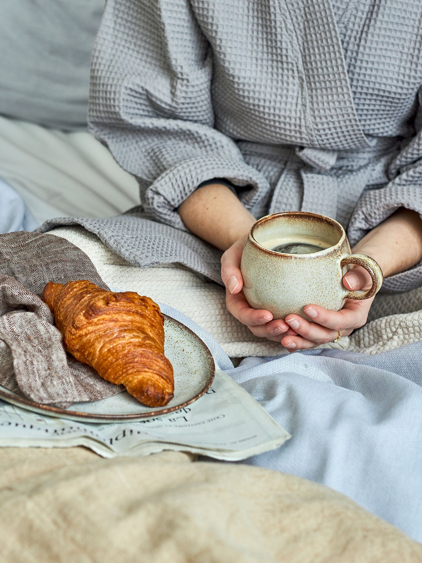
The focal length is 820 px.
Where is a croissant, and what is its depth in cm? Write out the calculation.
Position in the image: (114, 337)
Endpoints: (48, 282), (173, 391)
Span in the image = sqrt((173 - 48)^2 + (391 - 282)^2) = 166 px
Real span: about 14.2 cm
Distance = focal length * real span / span in the image = 820 * 14.2 / 166 = 70.1 cm
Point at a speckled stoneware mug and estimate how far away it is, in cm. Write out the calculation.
Position in the image: (300, 269)
Endpoints: (242, 260), (381, 272)
Span in the image = sqrt((381 - 242)^2 + (272 - 260)^2) = 140 px
Real span: about 13.1 cm
Distance = focal length * real span / span in the image = 820 * 13.1 / 140 = 76.7 cm
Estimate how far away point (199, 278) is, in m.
0.94
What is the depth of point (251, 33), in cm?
97.4
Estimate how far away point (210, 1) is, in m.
0.95
